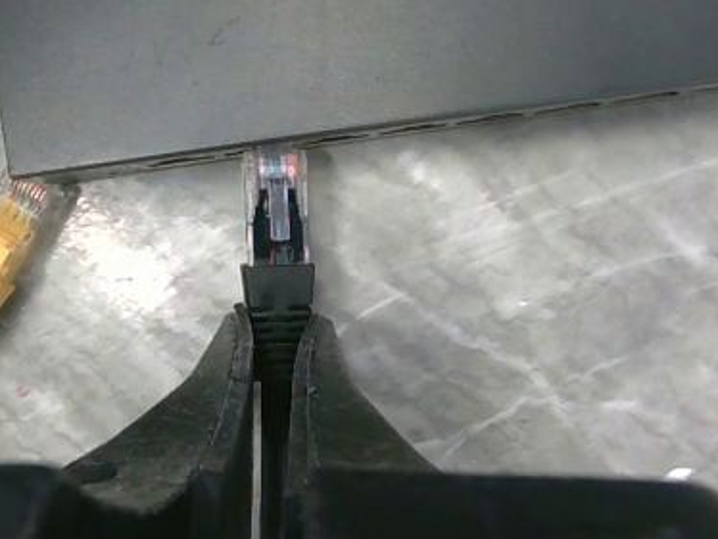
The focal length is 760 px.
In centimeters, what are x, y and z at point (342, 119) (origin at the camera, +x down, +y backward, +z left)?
(-2.5, -12.6, 0.3)

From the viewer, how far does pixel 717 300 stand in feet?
0.521

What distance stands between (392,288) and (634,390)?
5.4 centimetres

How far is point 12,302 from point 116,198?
0.031m

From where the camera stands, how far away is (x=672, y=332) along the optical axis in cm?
15.9

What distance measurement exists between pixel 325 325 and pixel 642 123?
76 mm

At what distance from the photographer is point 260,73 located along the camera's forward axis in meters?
0.125

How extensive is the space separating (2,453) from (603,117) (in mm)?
143

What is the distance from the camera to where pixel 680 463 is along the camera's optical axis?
0.161m

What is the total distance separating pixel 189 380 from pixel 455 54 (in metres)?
0.069

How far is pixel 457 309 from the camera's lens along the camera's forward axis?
0.515 ft

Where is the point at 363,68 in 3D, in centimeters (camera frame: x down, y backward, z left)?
(-3.4, -12.6, -0.1)

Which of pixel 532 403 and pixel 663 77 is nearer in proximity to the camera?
pixel 663 77

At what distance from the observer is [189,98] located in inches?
4.91

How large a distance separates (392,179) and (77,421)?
0.272ft

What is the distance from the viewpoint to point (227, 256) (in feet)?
0.506

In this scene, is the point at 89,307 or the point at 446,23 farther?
the point at 89,307

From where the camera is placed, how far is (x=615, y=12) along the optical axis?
0.127 m

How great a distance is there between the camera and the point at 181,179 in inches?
6.01

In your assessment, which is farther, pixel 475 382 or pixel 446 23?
pixel 475 382

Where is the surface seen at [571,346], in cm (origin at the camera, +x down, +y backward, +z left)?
(1.6, -15.8, -4.3)
